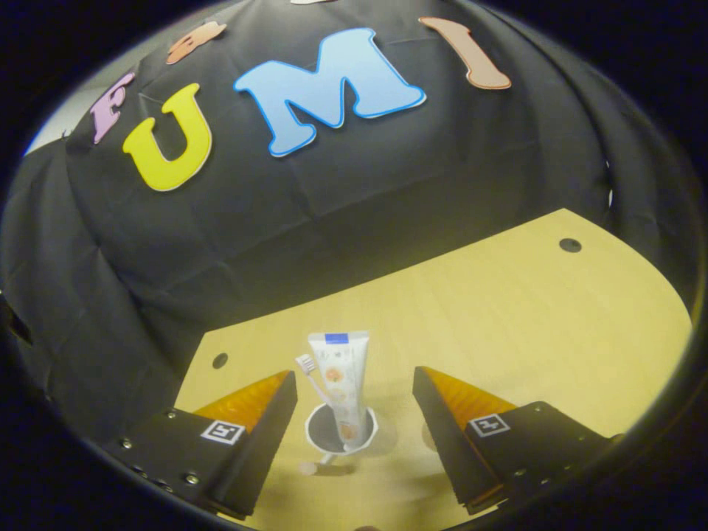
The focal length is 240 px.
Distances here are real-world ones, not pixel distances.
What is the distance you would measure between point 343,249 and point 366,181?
199 mm

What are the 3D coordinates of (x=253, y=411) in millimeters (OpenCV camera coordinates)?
(-50, 81, 88)

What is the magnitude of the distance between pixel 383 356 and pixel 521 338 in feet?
0.741

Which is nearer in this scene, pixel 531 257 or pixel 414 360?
pixel 414 360

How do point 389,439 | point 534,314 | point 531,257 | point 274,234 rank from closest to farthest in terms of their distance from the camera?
1. point 389,439
2. point 534,314
3. point 531,257
4. point 274,234

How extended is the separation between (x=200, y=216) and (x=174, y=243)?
13.6 centimetres

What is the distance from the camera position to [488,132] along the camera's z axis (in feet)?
1.328

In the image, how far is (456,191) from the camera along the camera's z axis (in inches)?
19.56

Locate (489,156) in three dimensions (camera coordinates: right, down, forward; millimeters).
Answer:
(323, -297, 442)

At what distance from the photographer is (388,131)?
420mm

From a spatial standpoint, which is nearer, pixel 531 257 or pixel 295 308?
pixel 531 257

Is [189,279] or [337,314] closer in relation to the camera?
[337,314]

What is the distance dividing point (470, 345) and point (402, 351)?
4.35 inches

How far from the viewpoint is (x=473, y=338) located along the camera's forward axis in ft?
1.052

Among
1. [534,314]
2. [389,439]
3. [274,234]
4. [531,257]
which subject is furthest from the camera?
[274,234]

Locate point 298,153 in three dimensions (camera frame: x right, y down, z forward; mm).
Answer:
(-119, -276, 450)

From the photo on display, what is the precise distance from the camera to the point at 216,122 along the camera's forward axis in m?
0.373

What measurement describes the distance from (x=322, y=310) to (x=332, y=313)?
0.038 m

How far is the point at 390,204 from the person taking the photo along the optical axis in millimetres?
520

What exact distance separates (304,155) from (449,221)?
15.05 inches

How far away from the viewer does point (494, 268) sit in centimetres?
44.3

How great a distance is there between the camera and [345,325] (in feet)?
1.540

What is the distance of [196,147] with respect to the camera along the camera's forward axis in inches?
15.37
